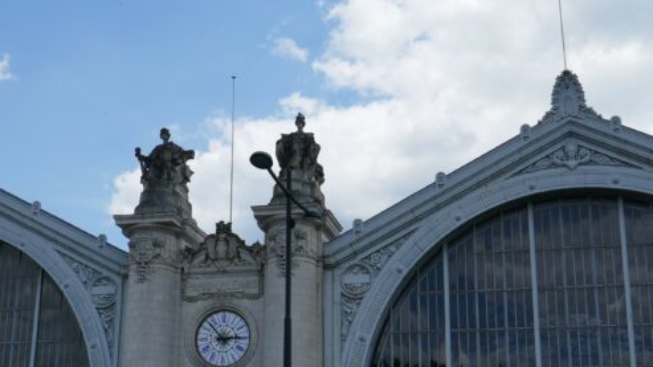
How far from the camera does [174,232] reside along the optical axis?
143 ft

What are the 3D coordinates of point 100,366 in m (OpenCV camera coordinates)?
(-9.96, 8.03, 42.84)

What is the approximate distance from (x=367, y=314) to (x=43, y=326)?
50.0 feet

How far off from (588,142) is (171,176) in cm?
1800

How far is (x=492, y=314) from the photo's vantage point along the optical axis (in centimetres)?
4097

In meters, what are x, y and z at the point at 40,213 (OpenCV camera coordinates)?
(-13.43, 1.43, 45.95)

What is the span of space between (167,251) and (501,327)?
14.6 metres

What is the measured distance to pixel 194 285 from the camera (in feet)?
142

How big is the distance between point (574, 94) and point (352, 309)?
12.9m

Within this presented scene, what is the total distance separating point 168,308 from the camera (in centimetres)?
4252

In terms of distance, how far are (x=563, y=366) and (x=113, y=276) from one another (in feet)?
64.9

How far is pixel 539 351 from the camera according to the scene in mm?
39866

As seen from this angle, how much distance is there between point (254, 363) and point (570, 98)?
17.3 m

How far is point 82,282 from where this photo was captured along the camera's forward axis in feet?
146

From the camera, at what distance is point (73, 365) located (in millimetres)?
43990

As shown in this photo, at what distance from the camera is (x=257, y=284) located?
42532 mm

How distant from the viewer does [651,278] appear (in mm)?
40142

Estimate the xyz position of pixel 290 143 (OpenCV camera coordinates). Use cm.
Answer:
(-157, -170, 4321)
